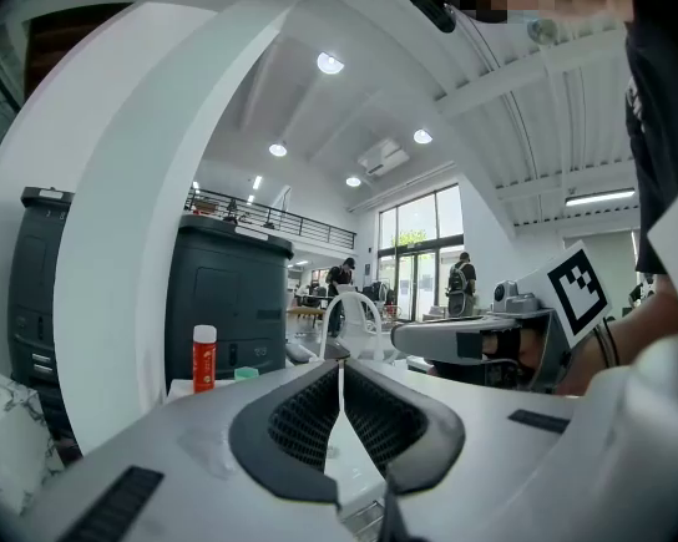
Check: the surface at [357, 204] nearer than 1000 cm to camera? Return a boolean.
True
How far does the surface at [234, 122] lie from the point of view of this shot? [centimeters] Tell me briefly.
Looks like 439 cm.
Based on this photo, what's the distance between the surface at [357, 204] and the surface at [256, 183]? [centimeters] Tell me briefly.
I'd say 382 cm.
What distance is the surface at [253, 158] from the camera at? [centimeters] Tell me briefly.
It's roughly 524 cm from the lens.
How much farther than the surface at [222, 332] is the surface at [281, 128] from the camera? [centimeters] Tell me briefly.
411 cm more distance.
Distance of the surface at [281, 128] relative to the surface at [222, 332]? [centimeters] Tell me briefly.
Approximately 622 cm.
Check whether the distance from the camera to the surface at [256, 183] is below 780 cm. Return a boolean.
True
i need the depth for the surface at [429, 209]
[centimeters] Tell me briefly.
That's 558 cm.
